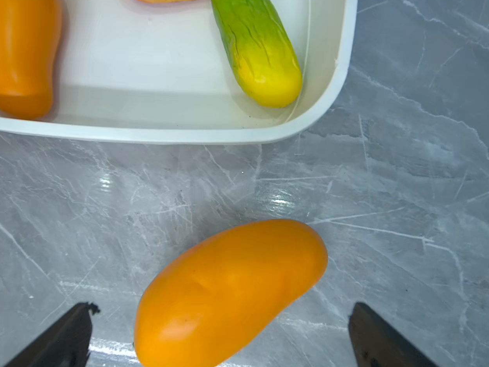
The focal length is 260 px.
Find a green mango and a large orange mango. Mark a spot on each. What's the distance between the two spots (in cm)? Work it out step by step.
Green mango: at (260, 53), depth ≈ 21.5 cm
Large orange mango: at (219, 293), depth ≈ 17.2 cm
Offset in the image plane ≈ 16.8 cm
Depth offset = 21.5 - 17.2 = 4.3 cm
Distance = sqrt(offset in the image plane^2 + depth offset^2) = sqrt(16.8^2 + 4.3^2) = 17.3 cm
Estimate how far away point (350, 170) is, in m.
0.24
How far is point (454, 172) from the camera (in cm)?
23.2
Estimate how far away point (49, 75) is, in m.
0.25
